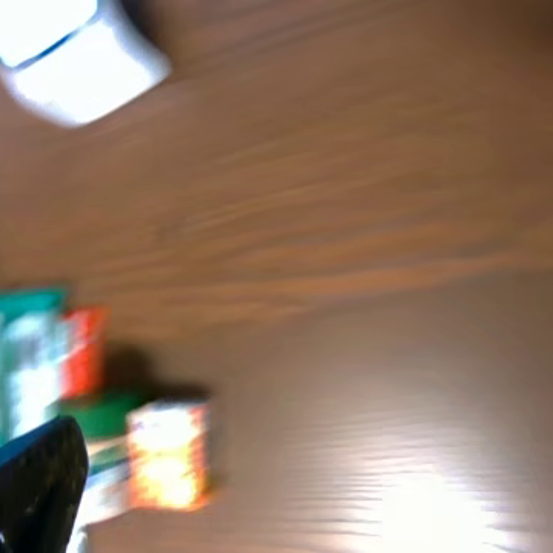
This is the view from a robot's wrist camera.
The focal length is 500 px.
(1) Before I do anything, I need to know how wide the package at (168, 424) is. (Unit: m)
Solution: About 0.060 m, judging by the image.
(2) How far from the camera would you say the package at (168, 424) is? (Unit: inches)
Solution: Depth: 14.4 in.
